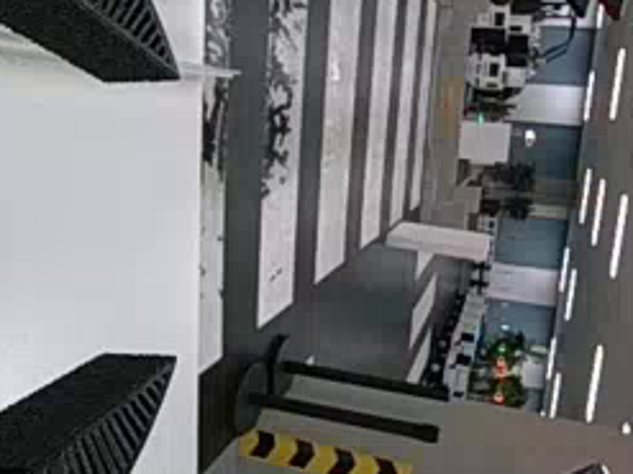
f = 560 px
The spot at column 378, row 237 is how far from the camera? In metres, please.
4.66 meters.
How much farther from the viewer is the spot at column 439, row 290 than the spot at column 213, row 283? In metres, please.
7.12 meters.
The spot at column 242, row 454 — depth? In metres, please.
2.60 meters.
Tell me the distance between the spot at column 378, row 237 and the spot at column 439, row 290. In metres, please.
5.01 meters.
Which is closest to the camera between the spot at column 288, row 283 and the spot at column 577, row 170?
The spot at column 288, row 283.
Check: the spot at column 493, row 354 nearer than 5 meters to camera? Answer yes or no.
No.
